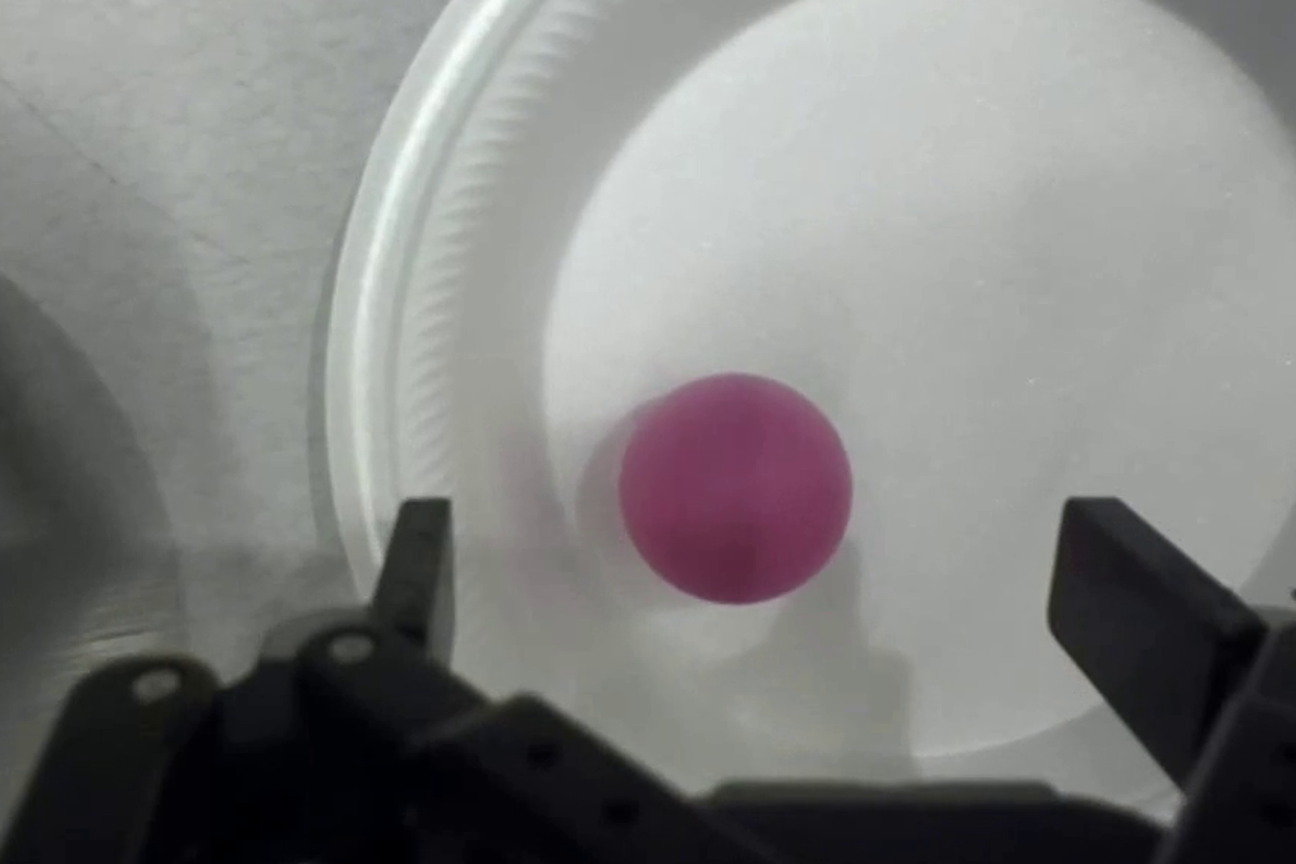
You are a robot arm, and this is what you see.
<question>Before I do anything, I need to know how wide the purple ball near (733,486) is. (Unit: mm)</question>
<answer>Best guess: 41 mm.</answer>
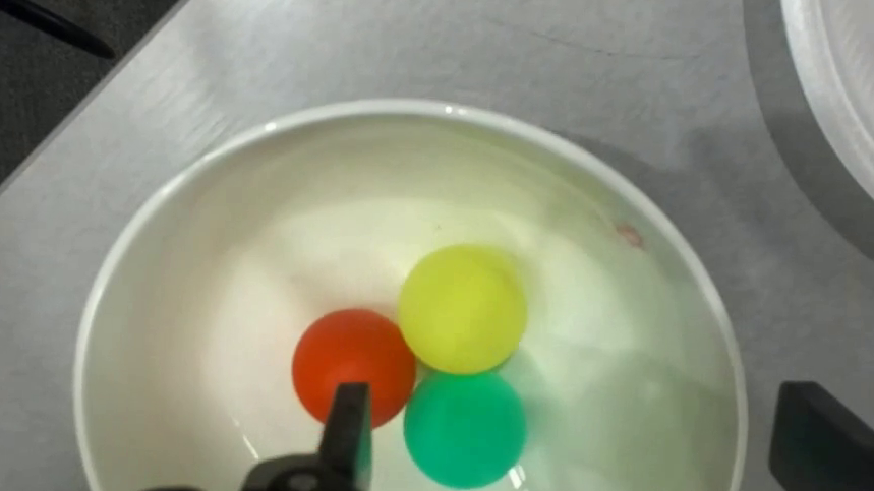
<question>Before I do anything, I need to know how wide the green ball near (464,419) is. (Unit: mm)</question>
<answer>Best guess: 39 mm.</answer>
